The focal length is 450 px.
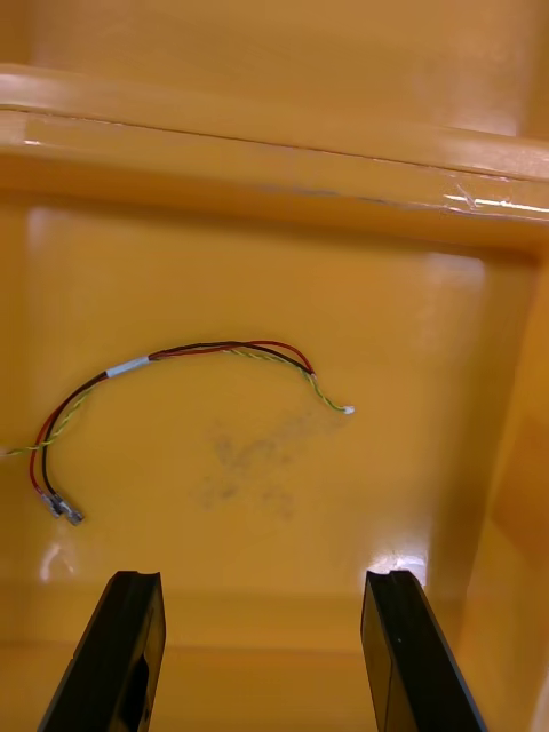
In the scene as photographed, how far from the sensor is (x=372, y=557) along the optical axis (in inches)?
11.18

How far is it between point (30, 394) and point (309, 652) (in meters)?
0.239

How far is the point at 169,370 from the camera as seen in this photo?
0.249m

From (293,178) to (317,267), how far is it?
74 millimetres

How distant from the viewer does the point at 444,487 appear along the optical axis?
10.94 inches

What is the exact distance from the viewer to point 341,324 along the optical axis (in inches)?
9.90

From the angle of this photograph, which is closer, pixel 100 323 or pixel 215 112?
pixel 215 112

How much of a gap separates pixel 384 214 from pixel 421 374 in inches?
4.11

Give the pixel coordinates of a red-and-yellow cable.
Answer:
(128, 367)

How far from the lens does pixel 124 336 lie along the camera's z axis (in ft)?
0.801

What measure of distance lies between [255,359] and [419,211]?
0.372 ft

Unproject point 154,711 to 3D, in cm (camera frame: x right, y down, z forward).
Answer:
(-6.2, 19.5, 25.1)

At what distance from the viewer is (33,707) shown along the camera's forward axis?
242mm

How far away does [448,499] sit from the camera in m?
0.280

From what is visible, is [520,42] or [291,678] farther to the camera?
[291,678]

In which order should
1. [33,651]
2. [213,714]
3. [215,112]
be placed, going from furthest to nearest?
[33,651] > [213,714] > [215,112]

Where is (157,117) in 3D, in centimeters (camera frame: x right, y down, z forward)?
(-4.0, -9.2, 16.7)

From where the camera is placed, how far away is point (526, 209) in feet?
0.602
